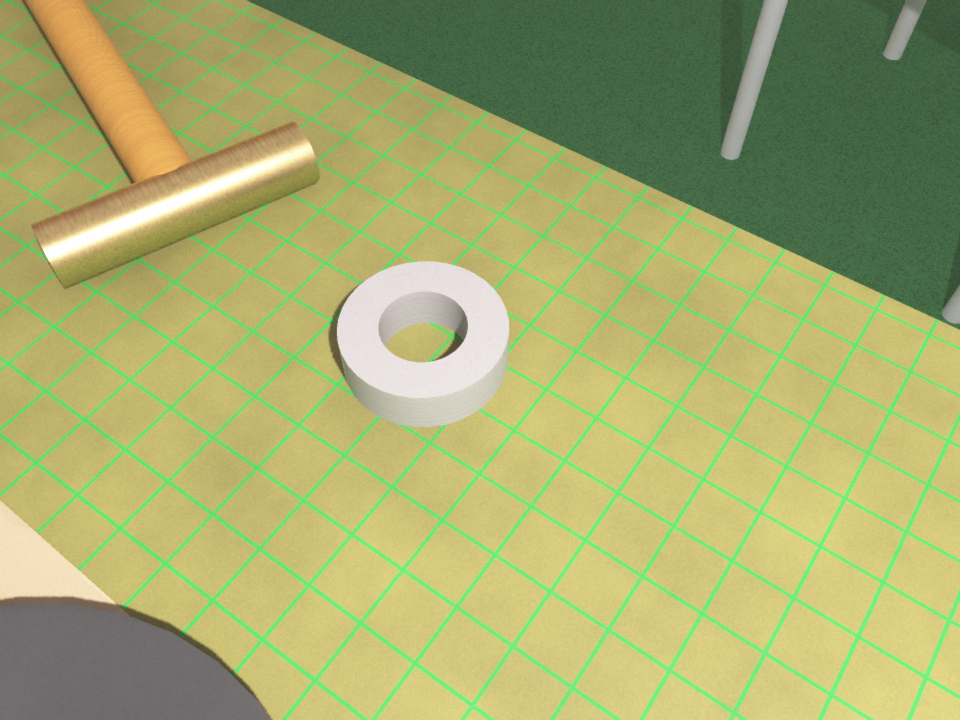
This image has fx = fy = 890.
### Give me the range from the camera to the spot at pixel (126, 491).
Approx. 30.1 cm

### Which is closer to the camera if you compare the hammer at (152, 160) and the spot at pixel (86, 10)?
The hammer at (152, 160)

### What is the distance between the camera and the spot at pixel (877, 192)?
Approx. 125.4 cm

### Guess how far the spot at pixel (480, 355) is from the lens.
Approx. 31.1 cm

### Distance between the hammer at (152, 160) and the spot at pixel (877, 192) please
Approx. 114.1 cm

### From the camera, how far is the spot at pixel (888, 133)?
Approx. 132.6 cm

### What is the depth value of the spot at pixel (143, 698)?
Approx. 24.8 cm

